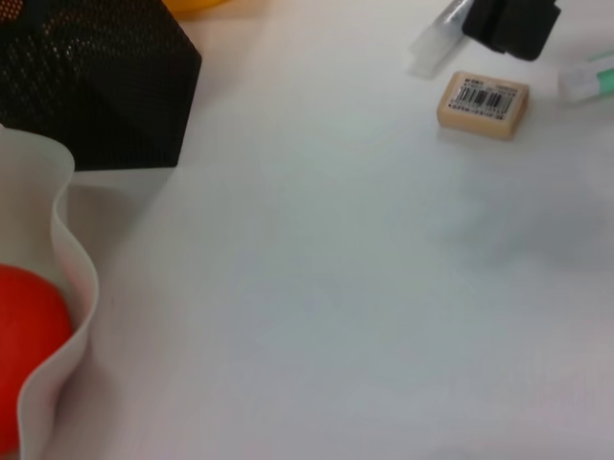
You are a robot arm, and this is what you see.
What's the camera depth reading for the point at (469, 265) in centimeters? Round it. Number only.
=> 23
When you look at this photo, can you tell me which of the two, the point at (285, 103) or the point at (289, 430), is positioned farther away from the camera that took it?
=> point at (285, 103)
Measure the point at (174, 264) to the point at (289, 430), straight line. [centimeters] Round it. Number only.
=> 10
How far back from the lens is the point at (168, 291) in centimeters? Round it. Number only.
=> 27
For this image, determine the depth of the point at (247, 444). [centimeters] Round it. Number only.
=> 23
